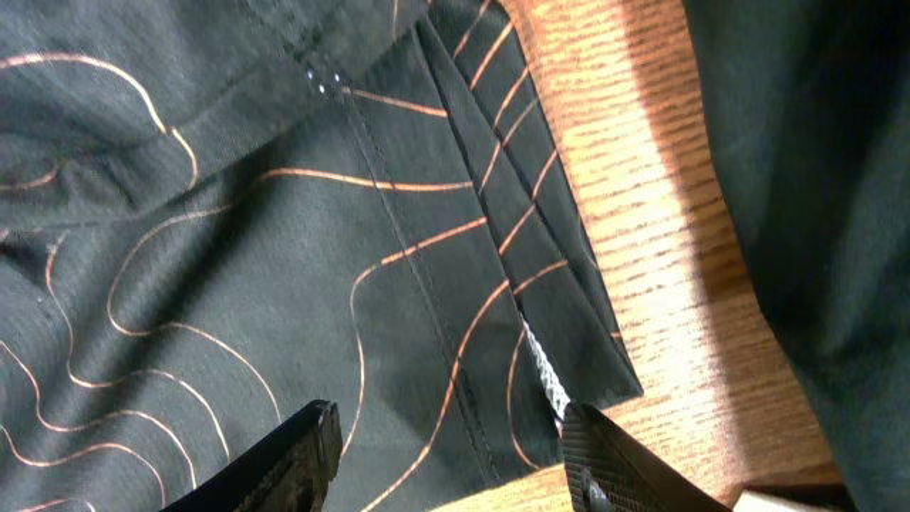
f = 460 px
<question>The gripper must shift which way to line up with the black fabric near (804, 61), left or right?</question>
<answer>Right</answer>
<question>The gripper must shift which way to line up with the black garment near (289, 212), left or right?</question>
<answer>Left</answer>
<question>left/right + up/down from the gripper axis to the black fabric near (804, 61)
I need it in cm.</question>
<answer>Right: 6.2 cm, up: 6.9 cm</answer>
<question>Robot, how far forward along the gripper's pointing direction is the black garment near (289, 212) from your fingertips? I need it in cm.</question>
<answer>2.3 cm</answer>
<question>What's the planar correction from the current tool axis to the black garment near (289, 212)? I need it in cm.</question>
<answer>Left: 3.5 cm, up: 3.8 cm</answer>
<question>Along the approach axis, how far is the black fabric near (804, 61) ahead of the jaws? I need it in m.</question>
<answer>0.016 m</answer>
